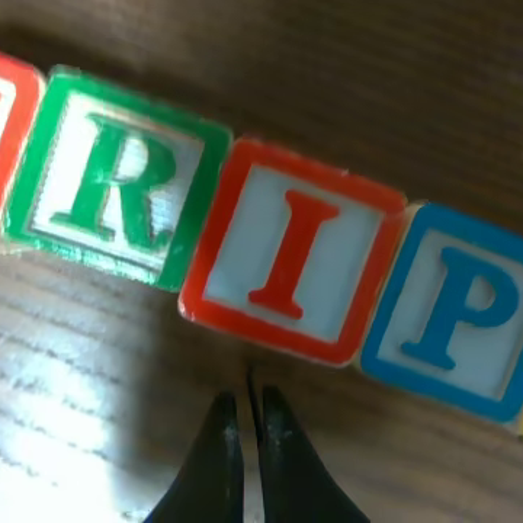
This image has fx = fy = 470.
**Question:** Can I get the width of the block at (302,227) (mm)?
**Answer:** 30

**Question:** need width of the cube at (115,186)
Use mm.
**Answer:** 29

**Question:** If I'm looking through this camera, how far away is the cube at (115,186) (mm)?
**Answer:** 73

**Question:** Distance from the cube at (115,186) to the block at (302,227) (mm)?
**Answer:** 30

